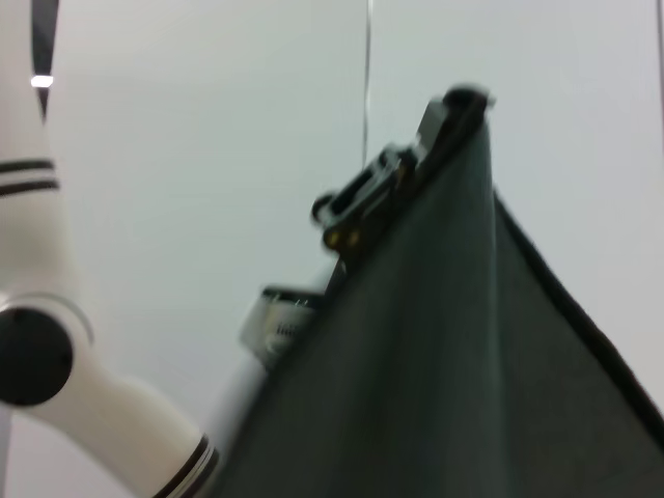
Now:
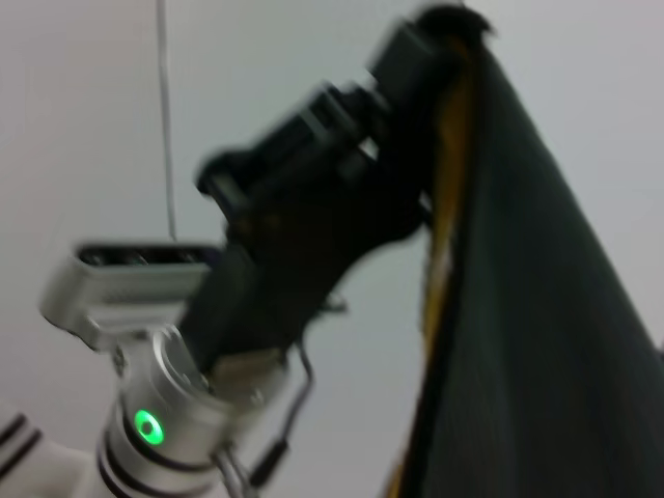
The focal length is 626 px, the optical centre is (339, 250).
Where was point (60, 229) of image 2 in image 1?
[269, 269]
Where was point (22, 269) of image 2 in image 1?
[236, 301]
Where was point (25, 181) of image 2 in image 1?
[245, 225]
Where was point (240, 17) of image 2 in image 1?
[440, 85]
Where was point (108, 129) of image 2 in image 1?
[316, 184]
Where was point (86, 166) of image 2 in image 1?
[295, 215]
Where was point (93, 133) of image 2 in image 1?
[304, 187]
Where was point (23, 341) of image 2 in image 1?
[231, 364]
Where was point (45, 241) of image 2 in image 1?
[256, 278]
